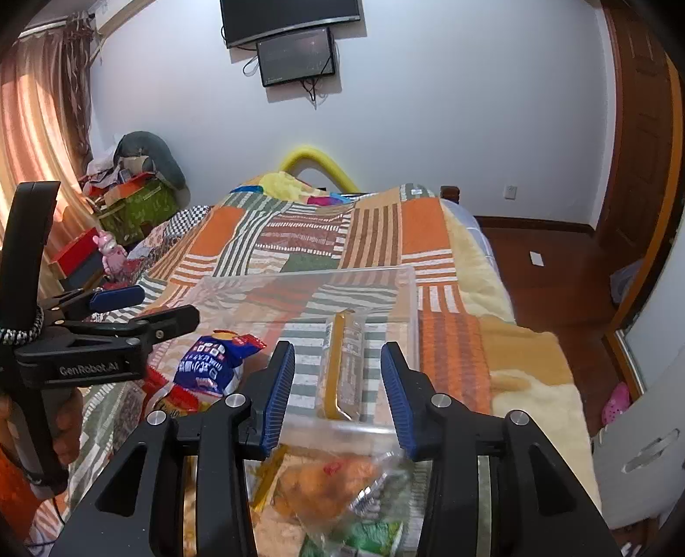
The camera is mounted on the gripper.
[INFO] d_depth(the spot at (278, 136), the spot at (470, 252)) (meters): 0.9
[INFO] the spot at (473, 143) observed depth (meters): 1.3
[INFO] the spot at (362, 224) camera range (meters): 0.6
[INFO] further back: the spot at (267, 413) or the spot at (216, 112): spot at (216, 112)
